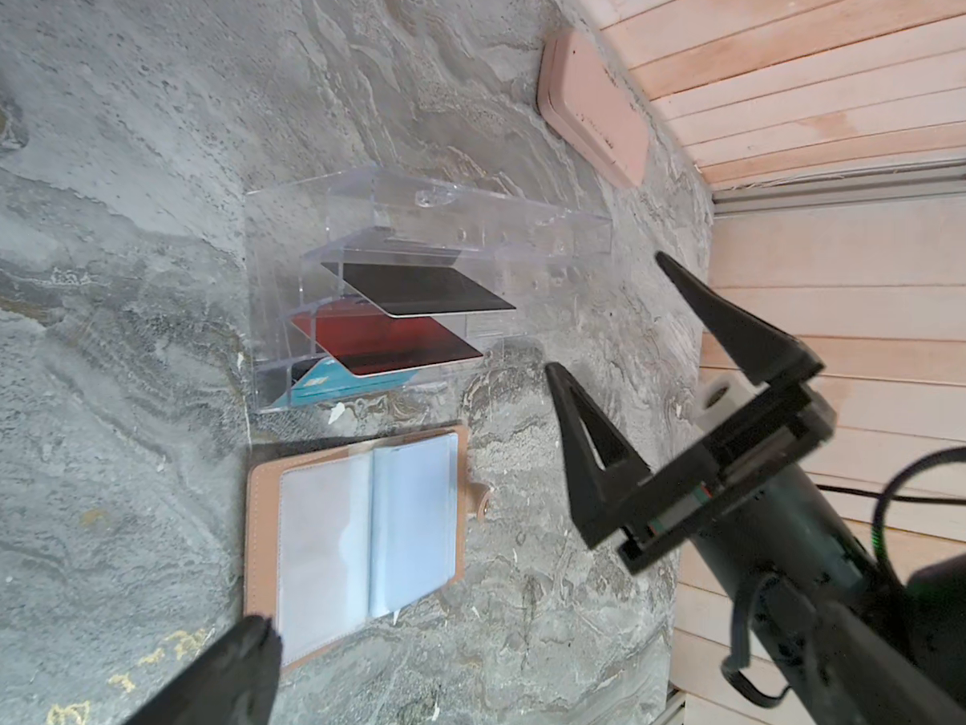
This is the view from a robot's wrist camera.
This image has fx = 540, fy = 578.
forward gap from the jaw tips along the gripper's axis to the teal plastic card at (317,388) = 180 mm
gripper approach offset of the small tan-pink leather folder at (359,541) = 161 mm
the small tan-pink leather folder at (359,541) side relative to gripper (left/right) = Left
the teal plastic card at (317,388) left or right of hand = Left
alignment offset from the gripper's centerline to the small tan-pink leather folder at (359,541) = Left by 103 mm, down by 154 mm
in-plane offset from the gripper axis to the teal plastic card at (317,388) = Left by 118 mm, down by 69 mm
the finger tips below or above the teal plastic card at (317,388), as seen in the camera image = Below
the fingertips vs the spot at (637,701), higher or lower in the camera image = Higher
